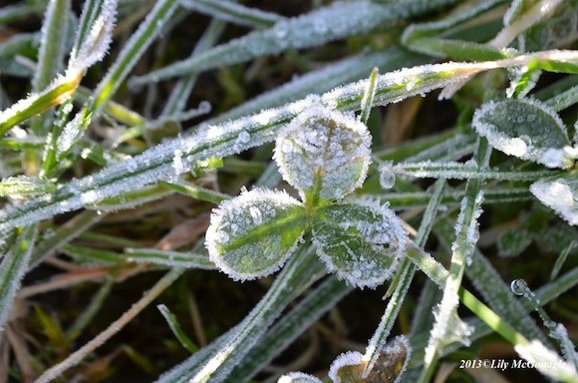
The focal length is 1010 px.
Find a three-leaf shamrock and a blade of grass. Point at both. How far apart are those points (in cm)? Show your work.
Three-leaf shamrock: at (318, 212), depth ≈ 12.0 cm
Blade of grass: at (403, 282), depth ≈ 11.9 cm
Offset across the image ≈ 1.3 cm
Depth offset = 12.0 - 11.9 = 0.1 cm
Straight-line distance = √(offset across the image² + depth offset²) = √(1.3² + 0.1²) = 1.3 cm
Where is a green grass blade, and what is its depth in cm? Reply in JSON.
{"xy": [325, 79], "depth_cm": 15.5}
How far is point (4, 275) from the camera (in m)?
0.130
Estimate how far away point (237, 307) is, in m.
0.164
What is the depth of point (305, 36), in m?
0.158
